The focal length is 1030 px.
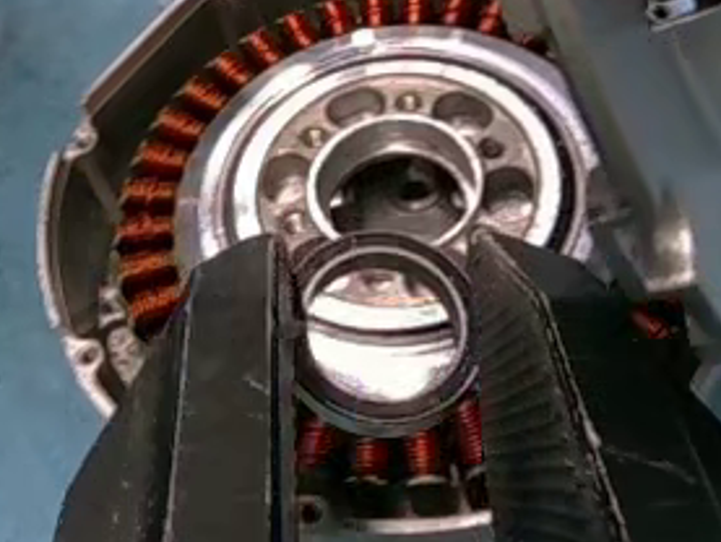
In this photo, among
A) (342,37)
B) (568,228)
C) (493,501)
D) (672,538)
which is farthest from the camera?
(342,37)

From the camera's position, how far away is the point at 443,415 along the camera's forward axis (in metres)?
0.103

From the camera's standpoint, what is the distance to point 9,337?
0.156 meters

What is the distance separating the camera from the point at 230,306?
80 mm

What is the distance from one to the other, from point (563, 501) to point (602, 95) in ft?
0.093

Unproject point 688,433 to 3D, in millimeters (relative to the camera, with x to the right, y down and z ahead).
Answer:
(22, 11, 71)

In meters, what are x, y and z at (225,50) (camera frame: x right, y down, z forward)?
(-0.020, -0.032, 0.148)

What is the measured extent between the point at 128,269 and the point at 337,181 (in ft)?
0.093

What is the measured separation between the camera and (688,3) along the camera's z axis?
0.262ft

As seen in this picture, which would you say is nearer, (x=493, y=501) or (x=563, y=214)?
(x=493, y=501)

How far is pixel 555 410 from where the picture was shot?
74mm

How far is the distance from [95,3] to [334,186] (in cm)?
9.3

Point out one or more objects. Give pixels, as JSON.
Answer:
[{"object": "small thin ring", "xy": [383, 407]}]

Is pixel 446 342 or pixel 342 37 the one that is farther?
pixel 342 37

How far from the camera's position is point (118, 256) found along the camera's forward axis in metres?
0.130

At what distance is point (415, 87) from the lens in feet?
0.441

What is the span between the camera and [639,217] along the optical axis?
0.271 feet

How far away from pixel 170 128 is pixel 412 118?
0.108ft
